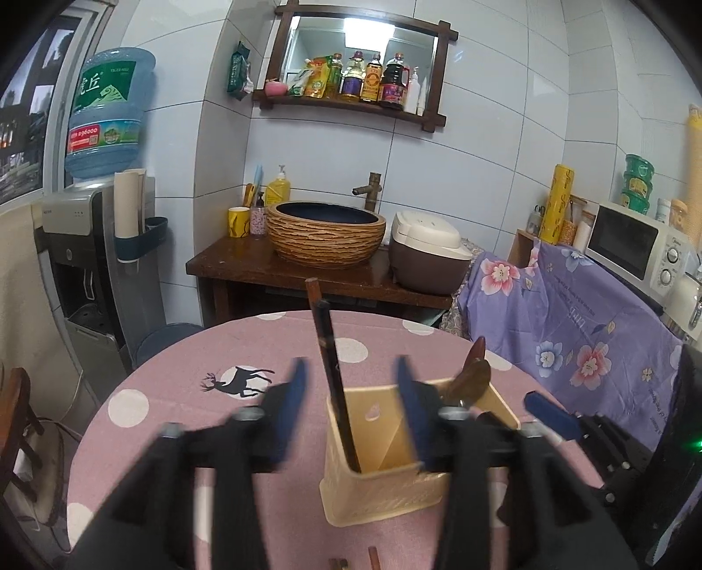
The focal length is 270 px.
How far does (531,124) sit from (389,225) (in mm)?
902

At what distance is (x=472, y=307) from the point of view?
73.5 centimetres

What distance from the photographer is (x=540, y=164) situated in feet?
3.16

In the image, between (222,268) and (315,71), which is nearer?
(222,268)

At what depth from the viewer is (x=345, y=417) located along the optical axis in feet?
0.53

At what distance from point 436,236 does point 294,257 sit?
0.40m

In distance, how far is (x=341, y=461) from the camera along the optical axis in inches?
5.24

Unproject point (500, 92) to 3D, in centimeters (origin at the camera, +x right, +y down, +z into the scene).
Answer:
(67.4, -91.4, 81.8)

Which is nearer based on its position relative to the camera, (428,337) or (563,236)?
(428,337)

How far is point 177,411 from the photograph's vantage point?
0.916 ft

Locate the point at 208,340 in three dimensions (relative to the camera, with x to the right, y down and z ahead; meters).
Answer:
(-0.251, 0.081, 0.419)

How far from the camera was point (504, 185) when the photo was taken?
1030mm

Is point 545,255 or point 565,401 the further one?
point 545,255

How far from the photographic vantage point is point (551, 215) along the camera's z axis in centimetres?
88.3

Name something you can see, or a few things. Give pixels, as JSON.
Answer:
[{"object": "chopsticks", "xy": [331, 372]}]

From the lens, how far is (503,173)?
1.00 m

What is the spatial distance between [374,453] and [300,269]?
594 mm

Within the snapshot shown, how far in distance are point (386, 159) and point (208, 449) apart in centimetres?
112.2
